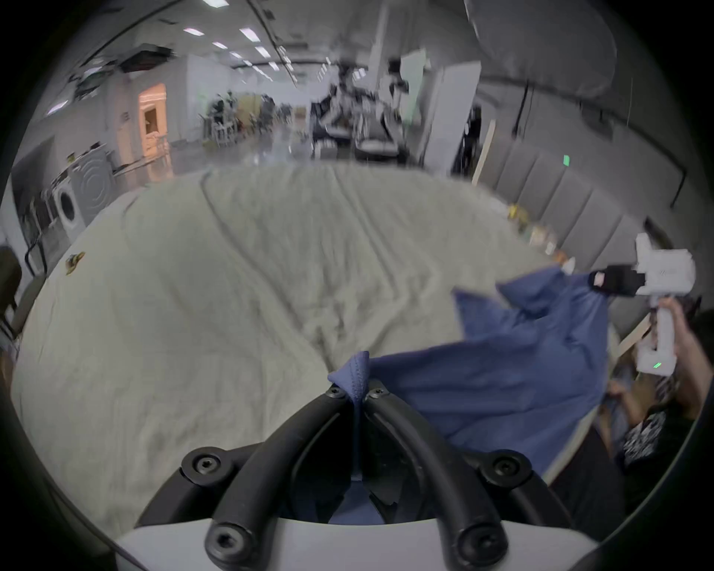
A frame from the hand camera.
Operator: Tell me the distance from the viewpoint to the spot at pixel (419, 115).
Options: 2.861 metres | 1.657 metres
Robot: 2.861 metres
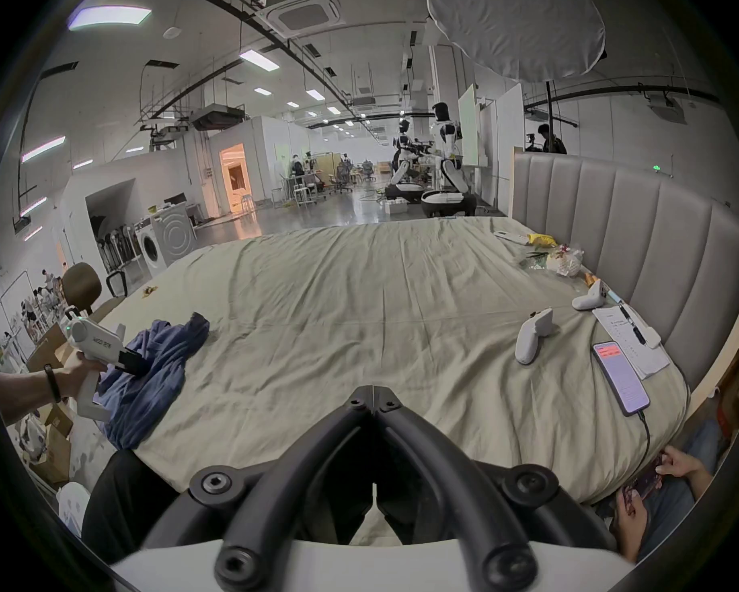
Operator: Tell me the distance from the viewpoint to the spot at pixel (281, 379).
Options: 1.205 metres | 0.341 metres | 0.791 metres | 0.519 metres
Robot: 0.341 metres
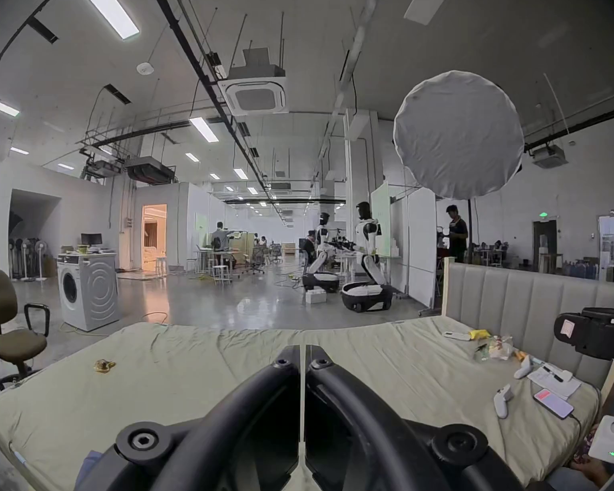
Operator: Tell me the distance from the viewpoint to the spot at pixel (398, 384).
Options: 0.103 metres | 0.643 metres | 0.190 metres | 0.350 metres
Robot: 0.643 metres
